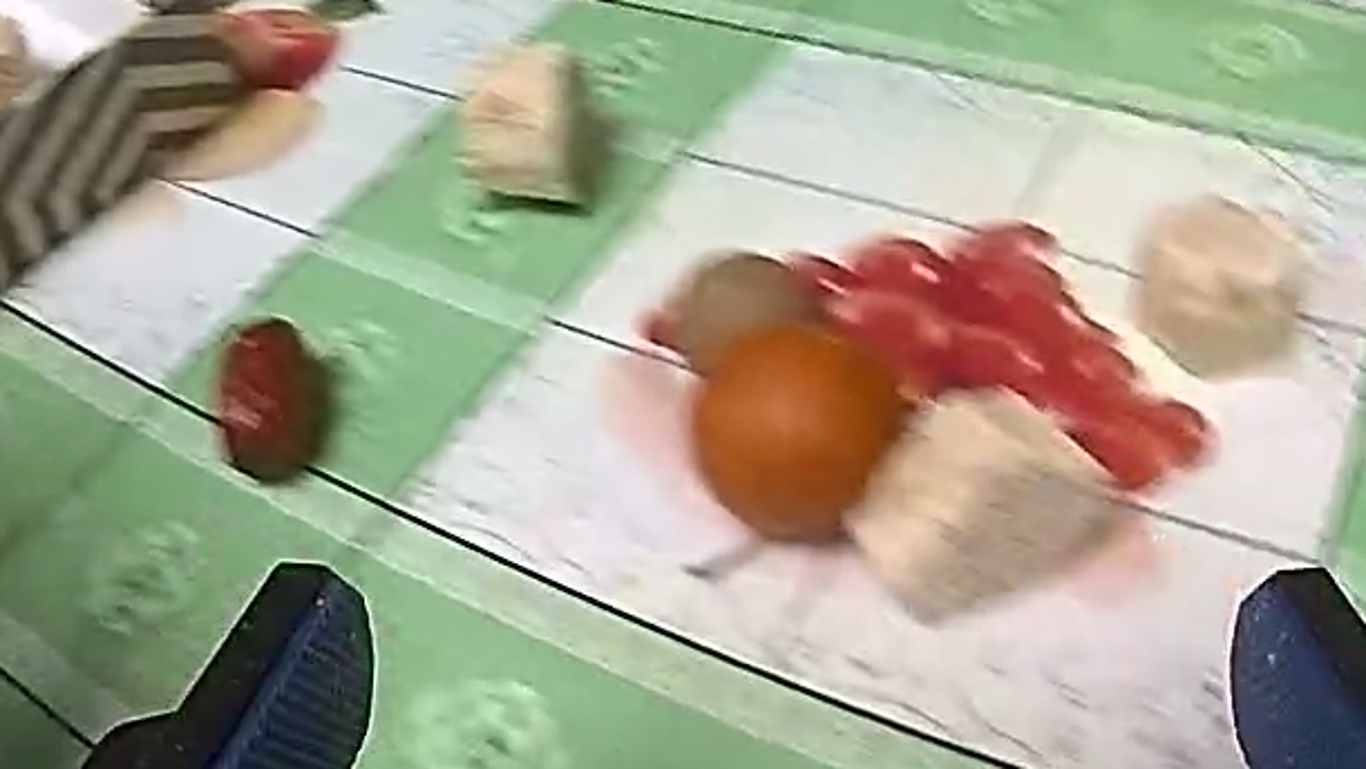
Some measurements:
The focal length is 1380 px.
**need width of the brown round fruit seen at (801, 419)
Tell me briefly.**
0.026 m

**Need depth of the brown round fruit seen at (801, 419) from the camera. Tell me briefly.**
I'd say 0.183 m.

